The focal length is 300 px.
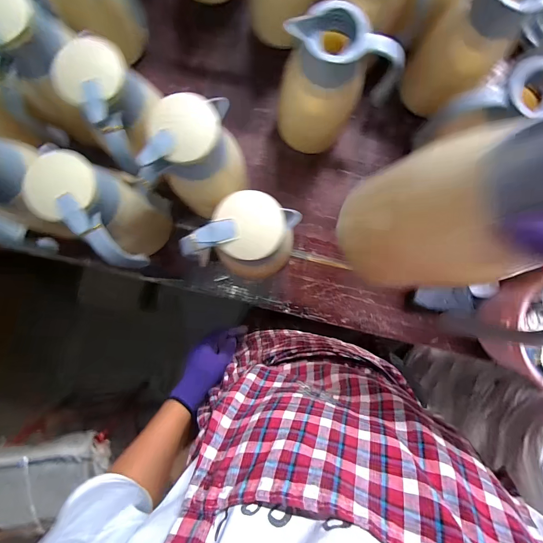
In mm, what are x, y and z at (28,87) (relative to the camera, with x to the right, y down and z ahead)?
(-337, -255, 417)

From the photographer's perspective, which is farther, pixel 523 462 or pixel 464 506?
pixel 523 462

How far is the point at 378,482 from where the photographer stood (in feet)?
0.664

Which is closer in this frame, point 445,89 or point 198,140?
point 198,140

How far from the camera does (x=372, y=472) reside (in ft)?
0.687

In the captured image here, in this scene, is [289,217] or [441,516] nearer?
[441,516]

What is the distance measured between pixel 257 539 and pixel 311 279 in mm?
483

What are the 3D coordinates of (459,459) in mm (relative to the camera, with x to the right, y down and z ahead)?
(144, 143, 228)

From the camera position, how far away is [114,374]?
1540 millimetres

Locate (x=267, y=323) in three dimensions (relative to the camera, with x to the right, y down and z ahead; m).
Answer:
(-0.019, 0.275, 1.599)

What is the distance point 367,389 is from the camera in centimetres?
30.5

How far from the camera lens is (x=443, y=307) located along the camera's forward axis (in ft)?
2.057

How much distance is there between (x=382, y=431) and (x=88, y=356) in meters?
1.556

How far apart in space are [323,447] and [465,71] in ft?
2.079

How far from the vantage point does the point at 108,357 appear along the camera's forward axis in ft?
4.917

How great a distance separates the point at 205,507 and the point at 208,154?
378mm

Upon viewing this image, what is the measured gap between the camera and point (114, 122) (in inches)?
16.14

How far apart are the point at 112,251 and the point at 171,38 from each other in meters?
0.487

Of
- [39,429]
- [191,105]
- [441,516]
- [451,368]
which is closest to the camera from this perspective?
[441,516]

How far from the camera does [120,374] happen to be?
1.554 metres

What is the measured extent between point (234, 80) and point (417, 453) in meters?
0.703

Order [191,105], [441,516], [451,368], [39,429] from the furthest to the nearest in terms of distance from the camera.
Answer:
[39,429], [451,368], [191,105], [441,516]

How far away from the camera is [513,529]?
0.609 feet
